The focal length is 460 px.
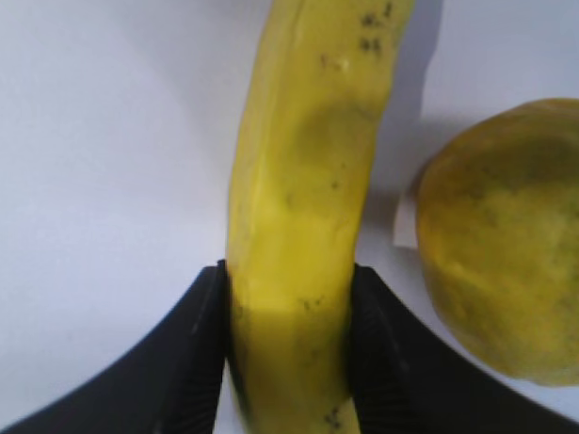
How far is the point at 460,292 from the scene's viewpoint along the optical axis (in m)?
0.116

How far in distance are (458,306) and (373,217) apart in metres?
0.048

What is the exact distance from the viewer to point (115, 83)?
13.3cm

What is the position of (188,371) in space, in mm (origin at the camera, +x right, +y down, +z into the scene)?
(-16, 24, 74)

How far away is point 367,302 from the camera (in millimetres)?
97

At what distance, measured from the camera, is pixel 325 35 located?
8.8 cm

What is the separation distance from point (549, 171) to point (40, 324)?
0.464ft

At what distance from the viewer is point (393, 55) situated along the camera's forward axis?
0.095 metres

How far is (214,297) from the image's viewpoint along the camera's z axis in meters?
0.099

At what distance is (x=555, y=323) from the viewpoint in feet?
0.338

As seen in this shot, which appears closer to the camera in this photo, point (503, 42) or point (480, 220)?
point (480, 220)

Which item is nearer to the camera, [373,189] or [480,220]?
[480,220]

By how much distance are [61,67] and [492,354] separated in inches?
5.43

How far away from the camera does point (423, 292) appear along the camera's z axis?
0.167 meters

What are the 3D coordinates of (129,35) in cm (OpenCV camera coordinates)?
(-4.6, -5.2, 13.2)

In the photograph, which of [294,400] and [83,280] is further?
[83,280]

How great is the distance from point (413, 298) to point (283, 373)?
3.20 inches

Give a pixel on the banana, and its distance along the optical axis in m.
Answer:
[309,170], 0.093 m
